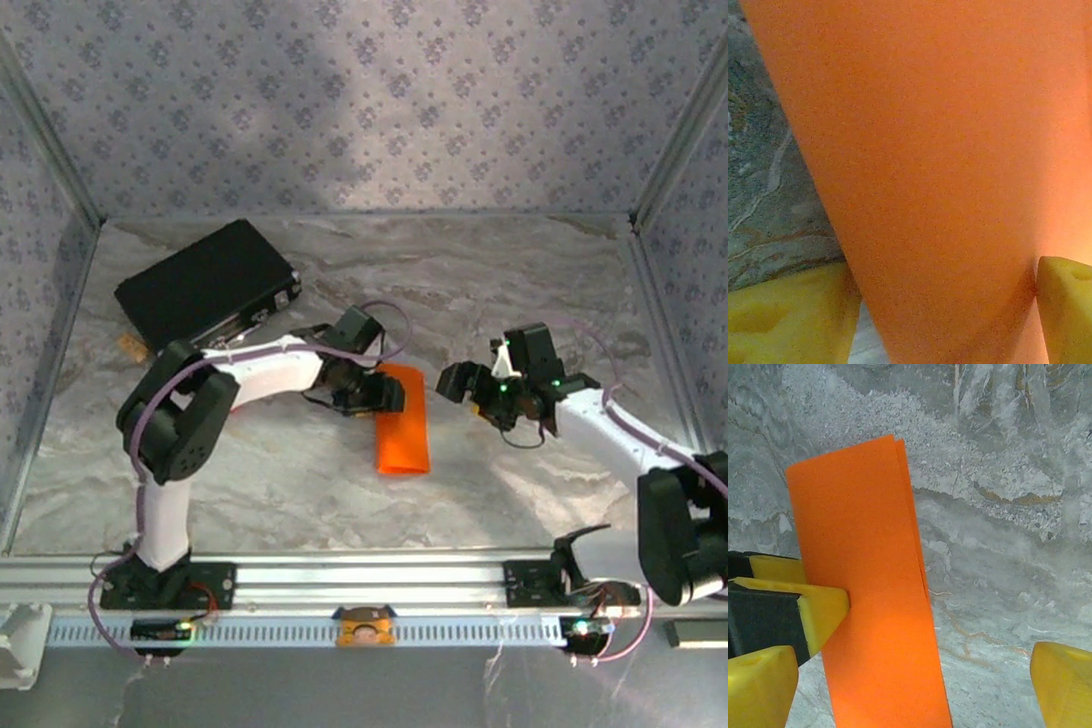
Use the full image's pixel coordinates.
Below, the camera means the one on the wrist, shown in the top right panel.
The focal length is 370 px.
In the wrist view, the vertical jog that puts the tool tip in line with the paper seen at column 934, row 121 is 1.7 inches up.
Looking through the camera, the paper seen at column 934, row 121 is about 2.9 inches away.
